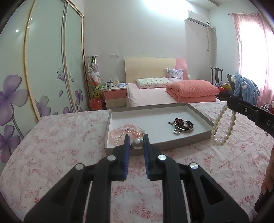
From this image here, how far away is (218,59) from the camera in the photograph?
2089 millimetres

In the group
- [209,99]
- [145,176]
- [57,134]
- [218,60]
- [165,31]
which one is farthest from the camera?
[218,60]

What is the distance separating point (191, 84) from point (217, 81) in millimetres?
1636

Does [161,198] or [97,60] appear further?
[97,60]

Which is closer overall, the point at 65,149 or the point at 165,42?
the point at 65,149

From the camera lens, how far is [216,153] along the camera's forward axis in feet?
0.683

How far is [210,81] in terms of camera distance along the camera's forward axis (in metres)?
2.578

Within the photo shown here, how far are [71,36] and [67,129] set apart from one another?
1.856 m

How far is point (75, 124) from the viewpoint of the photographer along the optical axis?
375mm

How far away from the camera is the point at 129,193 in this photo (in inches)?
6.06

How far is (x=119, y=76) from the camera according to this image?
7.352 feet

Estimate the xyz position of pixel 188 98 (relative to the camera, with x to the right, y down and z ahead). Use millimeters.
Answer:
(671, -172, 1245)

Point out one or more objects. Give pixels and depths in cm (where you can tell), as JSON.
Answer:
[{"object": "shallow grey tray", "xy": [197, 111], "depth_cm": 36.6}, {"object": "strand", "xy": [221, 130]}, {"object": "orange folded quilt", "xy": [193, 91], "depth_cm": 119.8}, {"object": "ring", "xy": [177, 131]}, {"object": "floral bedspread", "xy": [60, 145], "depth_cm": 26.0}, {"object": "nightstand", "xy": [115, 98], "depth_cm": 208.2}]

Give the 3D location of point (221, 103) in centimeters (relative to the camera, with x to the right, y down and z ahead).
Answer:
(54.2, -5.5, 51.0)

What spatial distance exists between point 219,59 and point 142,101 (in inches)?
110.57

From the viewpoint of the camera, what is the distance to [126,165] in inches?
2.89

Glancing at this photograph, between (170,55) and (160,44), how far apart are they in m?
0.358

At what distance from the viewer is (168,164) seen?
0.068m
